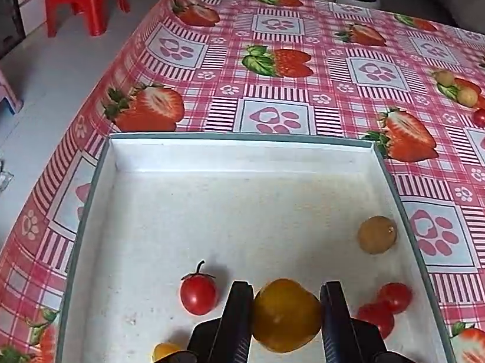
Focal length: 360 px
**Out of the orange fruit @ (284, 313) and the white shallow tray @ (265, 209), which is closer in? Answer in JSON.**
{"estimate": "orange fruit"}

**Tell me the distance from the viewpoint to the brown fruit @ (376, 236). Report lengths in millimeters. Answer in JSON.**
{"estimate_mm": 238}

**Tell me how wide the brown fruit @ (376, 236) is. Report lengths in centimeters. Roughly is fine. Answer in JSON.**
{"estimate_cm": 3}

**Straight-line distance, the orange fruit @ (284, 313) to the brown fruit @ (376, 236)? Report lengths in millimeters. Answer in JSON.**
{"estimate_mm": 148}

